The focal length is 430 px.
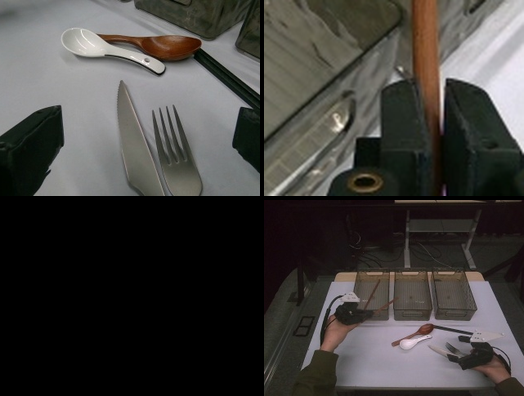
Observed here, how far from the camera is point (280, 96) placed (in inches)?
9.03

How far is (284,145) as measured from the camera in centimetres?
14.0

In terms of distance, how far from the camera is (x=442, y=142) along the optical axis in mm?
101

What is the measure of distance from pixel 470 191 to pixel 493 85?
180mm

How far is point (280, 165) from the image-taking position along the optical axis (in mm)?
170

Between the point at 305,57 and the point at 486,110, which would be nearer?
the point at 486,110

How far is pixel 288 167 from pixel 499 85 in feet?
0.45

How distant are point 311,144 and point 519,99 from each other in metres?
0.13

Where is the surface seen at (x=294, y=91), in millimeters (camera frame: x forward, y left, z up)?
(232, 54, 4)

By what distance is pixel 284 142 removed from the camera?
0.14 metres

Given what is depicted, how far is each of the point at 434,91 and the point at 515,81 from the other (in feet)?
0.52

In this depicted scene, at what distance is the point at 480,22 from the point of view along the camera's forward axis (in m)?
0.27

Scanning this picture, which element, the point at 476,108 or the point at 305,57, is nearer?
the point at 476,108

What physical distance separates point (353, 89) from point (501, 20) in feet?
0.50

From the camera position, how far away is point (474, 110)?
9.0 cm

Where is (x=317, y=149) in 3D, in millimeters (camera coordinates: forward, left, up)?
(180, 32, -22)

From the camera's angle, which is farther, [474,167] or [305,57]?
[305,57]

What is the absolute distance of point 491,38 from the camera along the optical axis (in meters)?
0.27

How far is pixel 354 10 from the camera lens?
19.1cm

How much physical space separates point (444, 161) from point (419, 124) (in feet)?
0.05

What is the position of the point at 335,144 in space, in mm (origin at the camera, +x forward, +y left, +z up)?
(188, 26, -20)
